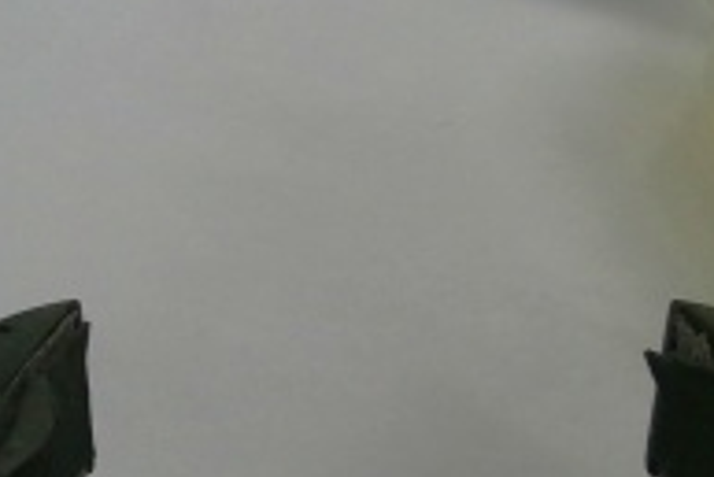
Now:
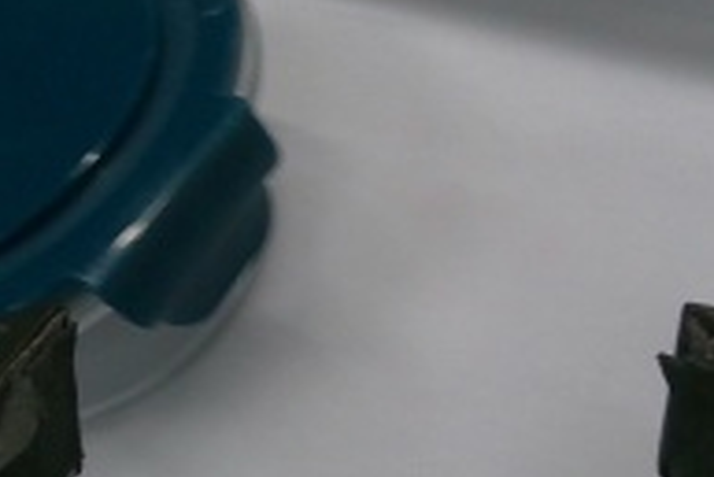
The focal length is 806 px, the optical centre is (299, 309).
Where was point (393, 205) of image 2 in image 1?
[87, 52]
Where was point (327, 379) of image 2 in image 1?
[5, 212]
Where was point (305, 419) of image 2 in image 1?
out of view
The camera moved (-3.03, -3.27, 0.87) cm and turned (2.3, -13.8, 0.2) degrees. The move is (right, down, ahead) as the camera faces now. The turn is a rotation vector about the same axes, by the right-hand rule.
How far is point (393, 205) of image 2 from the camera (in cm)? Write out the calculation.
Same point in image 1: (87, 52)
Lens distortion: small
With the camera's turn undone = (87, 52) rotated by (-2.3, 13.8, -0.2) degrees = (286, 95)
Disparity in y = 95 - 205 = -110 px
Pixels from centre = 95 - 309 = -214 px
Depth = (focal length * move down - pixels from centre * move ahead) / disparity = (806 * (-3.27) - (-214) * 0.87) / (-110) = (-2635.62 - (-186.18)) / (-110) = -2449.44 / (-110) = 22.3 cm
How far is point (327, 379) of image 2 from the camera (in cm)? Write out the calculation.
Same point in image 1: (5, 212)
Lens distortion: small
With the camera's turn undone = (5, 212) rotated by (-2.3, 13.8, -0.2) degrees = (211, 250)
Disparity in y = 250 - 379 = -129 px
Pixels from centre = 250 - 309 = -59 px
Depth = (focal length * move down - pixels from centre * move ahead) / disparity = (806 * (-3.27) - (-59) * 0.87) / (-129) = (-2635.62 - (-51.33)) / (-129) = -2584.29 / (-129) = 20.0 cm
